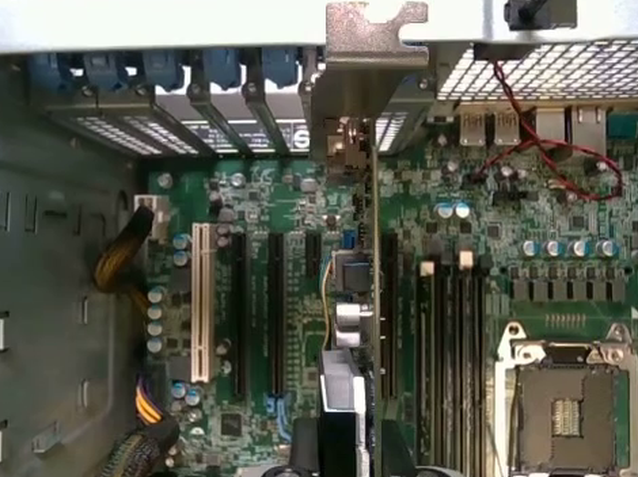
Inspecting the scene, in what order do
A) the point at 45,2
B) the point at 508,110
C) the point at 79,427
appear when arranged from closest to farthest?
1. the point at 45,2
2. the point at 79,427
3. the point at 508,110

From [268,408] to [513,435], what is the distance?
0.437ft

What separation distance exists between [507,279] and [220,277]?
15.8cm

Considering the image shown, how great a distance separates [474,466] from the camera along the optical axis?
290 mm

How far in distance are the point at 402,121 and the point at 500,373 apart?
155 mm

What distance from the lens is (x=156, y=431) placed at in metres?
0.23

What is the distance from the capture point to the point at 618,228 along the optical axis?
0.964ft

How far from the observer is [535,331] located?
294 millimetres

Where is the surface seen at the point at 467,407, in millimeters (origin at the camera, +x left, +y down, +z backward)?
(-81, 92, -293)

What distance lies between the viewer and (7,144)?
0.606ft

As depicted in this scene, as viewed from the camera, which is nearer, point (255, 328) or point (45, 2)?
point (45, 2)

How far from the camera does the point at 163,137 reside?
0.824 feet

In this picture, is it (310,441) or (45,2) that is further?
(45,2)

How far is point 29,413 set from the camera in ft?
0.65

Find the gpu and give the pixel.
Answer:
(375, 255)

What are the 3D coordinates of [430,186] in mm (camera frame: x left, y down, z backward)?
(-62, -29, -299)

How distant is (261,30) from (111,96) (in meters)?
0.07

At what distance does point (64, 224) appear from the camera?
226 millimetres
